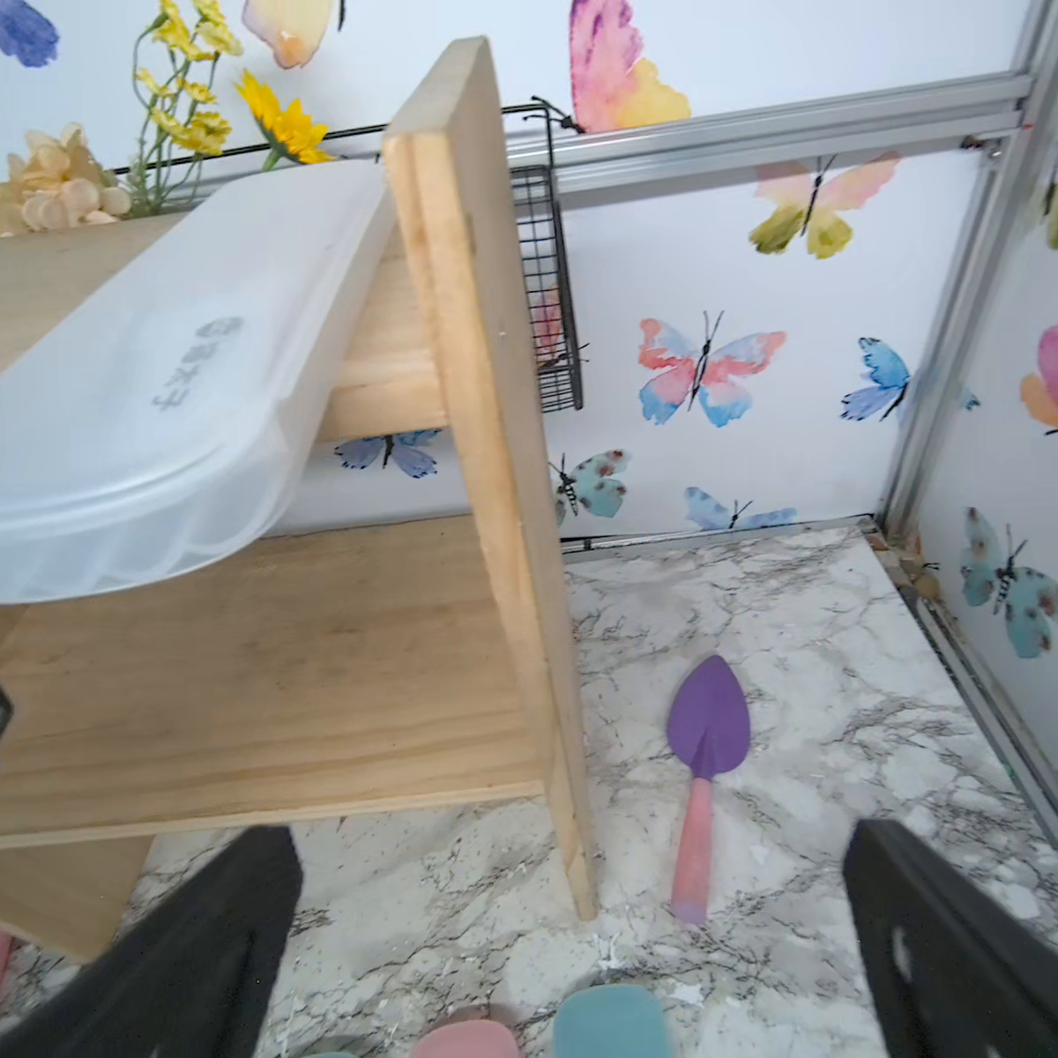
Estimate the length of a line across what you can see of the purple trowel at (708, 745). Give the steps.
Physical size ≈ 18.9 cm
Endpoints: (708, 658), (708, 889)
Apparent size = 889 − 658 = 231 px
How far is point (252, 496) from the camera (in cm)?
11.9
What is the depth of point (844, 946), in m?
0.42
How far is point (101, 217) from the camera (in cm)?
32.0
